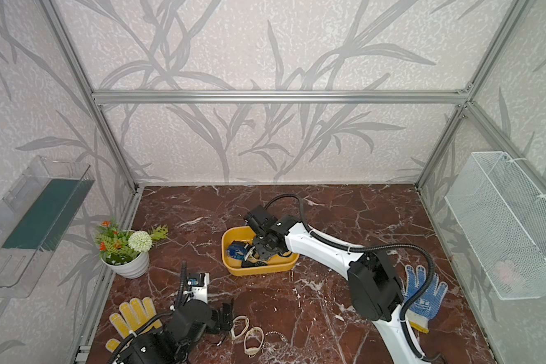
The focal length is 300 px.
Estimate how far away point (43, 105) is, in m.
0.785
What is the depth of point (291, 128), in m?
1.080
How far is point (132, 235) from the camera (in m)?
0.876
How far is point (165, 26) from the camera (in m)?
0.825
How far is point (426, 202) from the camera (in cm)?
122.3
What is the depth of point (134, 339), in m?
0.565
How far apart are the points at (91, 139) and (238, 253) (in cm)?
61.2
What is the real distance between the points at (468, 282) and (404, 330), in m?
0.556
